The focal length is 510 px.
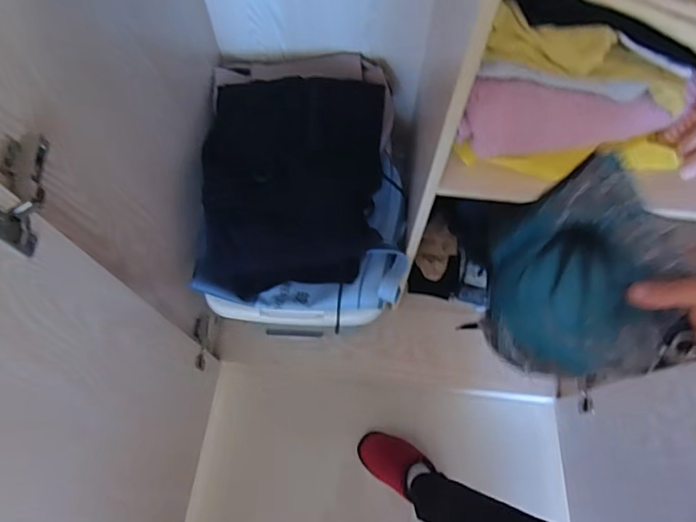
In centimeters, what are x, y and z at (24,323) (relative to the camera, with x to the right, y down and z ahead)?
(-30.0, 5.8, 47.3)

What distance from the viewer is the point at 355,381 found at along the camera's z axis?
1.177 meters

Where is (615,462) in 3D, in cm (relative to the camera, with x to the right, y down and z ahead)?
(45.5, 34.3, 87.1)

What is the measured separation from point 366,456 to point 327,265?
477mm

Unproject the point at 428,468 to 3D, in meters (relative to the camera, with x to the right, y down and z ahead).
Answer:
(0.172, 0.444, 1.095)

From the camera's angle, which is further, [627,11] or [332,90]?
[332,90]

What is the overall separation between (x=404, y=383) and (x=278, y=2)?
2.671 ft

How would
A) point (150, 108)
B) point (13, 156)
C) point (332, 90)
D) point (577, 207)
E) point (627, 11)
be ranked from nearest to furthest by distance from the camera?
point (577, 207) < point (13, 156) < point (627, 11) < point (150, 108) < point (332, 90)

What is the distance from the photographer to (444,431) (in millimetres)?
1144

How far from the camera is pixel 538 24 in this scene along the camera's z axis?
1.791 ft

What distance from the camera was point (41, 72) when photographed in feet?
1.595

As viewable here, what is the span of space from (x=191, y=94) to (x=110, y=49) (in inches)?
10.42

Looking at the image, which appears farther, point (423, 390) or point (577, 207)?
point (423, 390)

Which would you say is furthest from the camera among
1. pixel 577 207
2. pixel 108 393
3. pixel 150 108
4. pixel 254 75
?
pixel 254 75

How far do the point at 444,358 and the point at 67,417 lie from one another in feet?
2.570

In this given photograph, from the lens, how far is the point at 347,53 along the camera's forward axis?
0.940 metres

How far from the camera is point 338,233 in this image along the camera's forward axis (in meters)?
0.889

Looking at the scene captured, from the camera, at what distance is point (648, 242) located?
364 millimetres

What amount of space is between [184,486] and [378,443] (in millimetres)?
406

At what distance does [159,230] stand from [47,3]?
1.179 ft

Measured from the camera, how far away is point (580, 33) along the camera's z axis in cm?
54.3

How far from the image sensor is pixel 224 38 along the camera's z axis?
3.095 feet

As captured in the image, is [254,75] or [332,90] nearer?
[332,90]
